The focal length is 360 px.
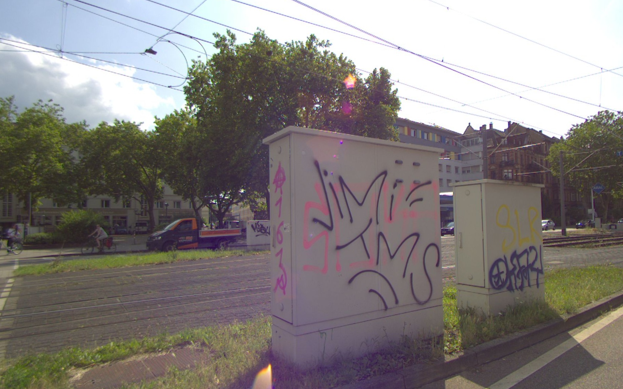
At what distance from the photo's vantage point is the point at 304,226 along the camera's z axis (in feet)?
10.6

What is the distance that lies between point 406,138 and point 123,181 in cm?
4972

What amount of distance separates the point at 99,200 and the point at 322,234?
80.4 meters

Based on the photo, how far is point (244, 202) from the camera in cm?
6345

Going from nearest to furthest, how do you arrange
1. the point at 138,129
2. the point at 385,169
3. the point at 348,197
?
the point at 348,197 → the point at 385,169 → the point at 138,129

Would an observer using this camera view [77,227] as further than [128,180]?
No

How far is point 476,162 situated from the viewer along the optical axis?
240 feet

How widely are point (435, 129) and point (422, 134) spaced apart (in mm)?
4038

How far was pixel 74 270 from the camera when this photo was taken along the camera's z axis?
34.9 feet

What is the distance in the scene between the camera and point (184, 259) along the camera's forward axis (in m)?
12.8

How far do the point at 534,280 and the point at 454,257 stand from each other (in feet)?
4.86

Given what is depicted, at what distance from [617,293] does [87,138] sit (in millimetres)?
58167

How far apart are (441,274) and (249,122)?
2571 centimetres

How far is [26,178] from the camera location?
4545cm

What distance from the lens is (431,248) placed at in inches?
161

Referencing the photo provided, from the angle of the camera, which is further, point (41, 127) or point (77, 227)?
point (41, 127)

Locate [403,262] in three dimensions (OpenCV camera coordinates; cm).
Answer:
(100, 71, 380)

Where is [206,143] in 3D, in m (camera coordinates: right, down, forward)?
(-9.50, -4.44, 32.77)

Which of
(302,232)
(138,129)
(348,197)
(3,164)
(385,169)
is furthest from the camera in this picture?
(138,129)

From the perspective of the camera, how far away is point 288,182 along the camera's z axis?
10.5 ft

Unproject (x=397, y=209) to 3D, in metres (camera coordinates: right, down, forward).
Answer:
(0.93, 0.15, 3.83)

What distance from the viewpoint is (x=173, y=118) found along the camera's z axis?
51840mm

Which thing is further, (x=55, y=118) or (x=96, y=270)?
(x=55, y=118)
